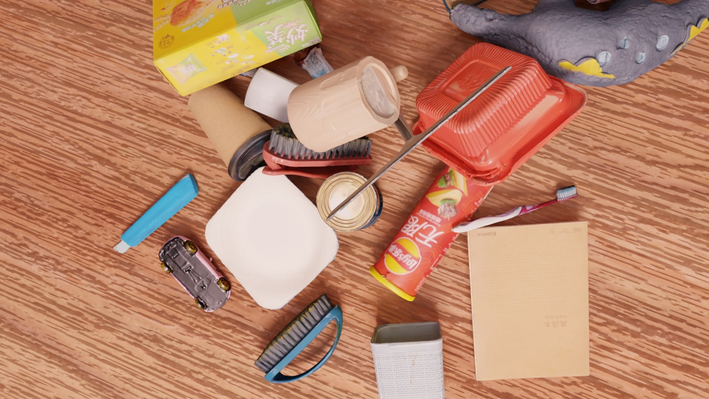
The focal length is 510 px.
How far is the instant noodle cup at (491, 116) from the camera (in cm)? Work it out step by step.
Edges: (433, 155), (537, 62)
True size across the view ≈ 16.8 cm
Apparent size = sqrt((537 - 433)^2 + (155 - 62)^2) = 140 px
Distance from the camera = focal length * true size / apparent size = 510 * 16.8 / 140 = 61.2 cm
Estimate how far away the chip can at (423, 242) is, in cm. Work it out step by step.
Edges: (467, 178), (389, 289)
True size across the view ≈ 17.9 cm
Apparent size = sqrt((467 - 389)^2 + (289 - 178)^2) = 136 px
Distance from the camera = focal length * true size / apparent size = 510 * 17.9 / 136 = 67.1 cm
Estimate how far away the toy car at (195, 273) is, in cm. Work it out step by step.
Edges: (165, 242), (224, 304)
True size across the view ≈ 12.3 cm
Apparent size = sqrt((224 - 165)^2 + (304 - 242)^2) = 86 px
Distance from the camera = focal length * true size / apparent size = 510 * 12.3 / 86 = 72.9 cm
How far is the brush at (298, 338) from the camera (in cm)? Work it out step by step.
Edges: (268, 381), (340, 308)
True size across the view ≈ 14.1 cm
Apparent size = sqrt((340 - 268)^2 + (381 - 308)^2) = 103 px
Distance from the camera = focal length * true size / apparent size = 510 * 14.1 / 103 = 69.8 cm
